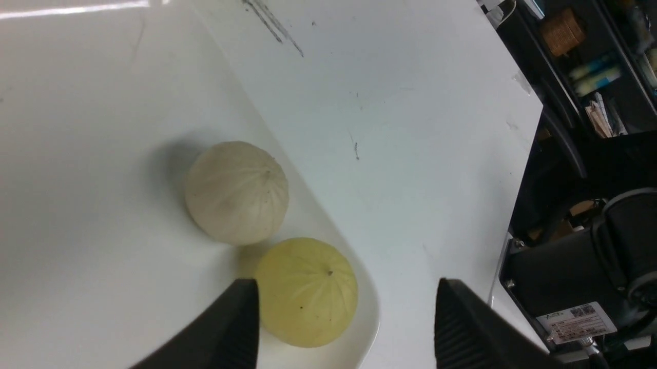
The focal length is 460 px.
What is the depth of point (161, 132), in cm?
21.7
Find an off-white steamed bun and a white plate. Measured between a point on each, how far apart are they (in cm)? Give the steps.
Off-white steamed bun: pixel (236, 192), depth ~ 20.5 cm
White plate: pixel (77, 153), depth ~ 18.6 cm
Gap in the image plane ~ 6.2 cm
Depth gap = 20.5 - 18.6 = 1.9 cm
Straight-line distance = sqrt(gap in the image plane**2 + depth gap**2) = sqrt(6.2**2 + 1.9**2) = 6.5 cm
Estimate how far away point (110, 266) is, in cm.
17.9
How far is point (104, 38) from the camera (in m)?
0.214
